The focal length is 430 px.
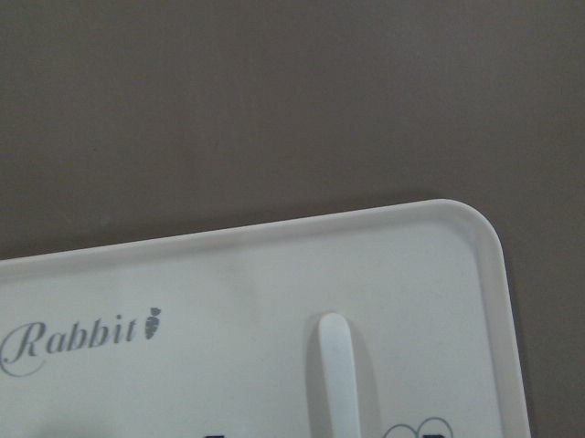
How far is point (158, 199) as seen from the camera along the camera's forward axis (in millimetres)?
236

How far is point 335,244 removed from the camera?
0.788 ft

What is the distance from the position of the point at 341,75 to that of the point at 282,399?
0.611ft

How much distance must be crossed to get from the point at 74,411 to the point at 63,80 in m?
0.181

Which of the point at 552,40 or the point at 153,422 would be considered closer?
the point at 153,422

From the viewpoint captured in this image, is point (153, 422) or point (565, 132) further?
point (565, 132)

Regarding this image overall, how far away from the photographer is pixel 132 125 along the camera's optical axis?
237mm

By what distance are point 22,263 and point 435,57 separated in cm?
25.7

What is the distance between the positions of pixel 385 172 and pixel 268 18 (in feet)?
0.366

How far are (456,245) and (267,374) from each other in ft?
0.425

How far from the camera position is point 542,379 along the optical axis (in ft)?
0.803

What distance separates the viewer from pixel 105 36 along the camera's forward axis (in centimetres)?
23.9

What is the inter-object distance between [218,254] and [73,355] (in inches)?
3.69

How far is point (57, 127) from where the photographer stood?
234 mm

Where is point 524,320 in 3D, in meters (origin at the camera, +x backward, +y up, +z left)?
(-0.246, -0.058, -0.134)

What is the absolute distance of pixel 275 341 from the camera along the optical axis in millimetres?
235

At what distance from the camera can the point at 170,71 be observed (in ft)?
0.787

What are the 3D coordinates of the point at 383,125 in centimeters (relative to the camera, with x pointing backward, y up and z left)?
(-24.6, 5.6, -5.2)

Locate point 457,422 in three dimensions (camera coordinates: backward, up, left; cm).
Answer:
(-23.9, -11.4, -9.3)

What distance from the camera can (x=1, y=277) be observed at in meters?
0.226
